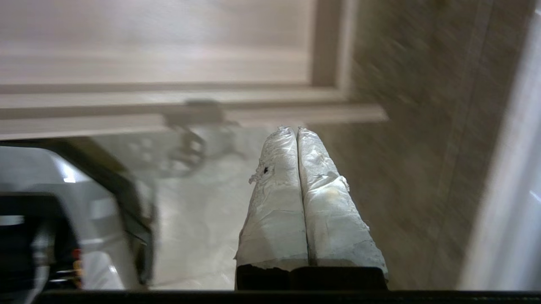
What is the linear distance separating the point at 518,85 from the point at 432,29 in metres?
0.152

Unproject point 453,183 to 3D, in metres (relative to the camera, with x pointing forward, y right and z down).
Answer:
(0.393, 0.264, 0.046)

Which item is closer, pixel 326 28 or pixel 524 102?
pixel 524 102

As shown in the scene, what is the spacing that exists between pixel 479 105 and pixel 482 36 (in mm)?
85

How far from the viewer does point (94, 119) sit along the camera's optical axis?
0.325 meters

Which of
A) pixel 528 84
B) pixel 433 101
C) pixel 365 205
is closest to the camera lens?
pixel 528 84

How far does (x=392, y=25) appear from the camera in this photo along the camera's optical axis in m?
0.480

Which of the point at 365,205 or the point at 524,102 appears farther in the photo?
the point at 365,205

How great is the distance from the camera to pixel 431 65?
1.348 ft

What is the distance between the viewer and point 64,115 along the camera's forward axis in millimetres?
328

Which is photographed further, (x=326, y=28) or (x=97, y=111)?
(x=326, y=28)

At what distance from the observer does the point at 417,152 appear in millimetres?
454

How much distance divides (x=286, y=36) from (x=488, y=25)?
12.24 inches

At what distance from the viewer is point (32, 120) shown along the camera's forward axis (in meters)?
0.313

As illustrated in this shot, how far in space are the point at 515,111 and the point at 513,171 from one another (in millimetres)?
76

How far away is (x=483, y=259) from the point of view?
37.8 cm

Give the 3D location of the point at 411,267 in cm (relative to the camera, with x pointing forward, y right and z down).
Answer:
(49.3, 25.4, 21.0)

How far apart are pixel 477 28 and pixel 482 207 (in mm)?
231

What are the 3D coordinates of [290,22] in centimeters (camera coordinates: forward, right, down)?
(51.1, 3.4, -24.5)

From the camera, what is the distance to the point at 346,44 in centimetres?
43.9

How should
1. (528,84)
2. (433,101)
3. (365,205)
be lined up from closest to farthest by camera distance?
1. (528,84)
2. (433,101)
3. (365,205)

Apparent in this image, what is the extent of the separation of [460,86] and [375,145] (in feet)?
0.683

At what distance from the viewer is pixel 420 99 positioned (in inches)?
17.22
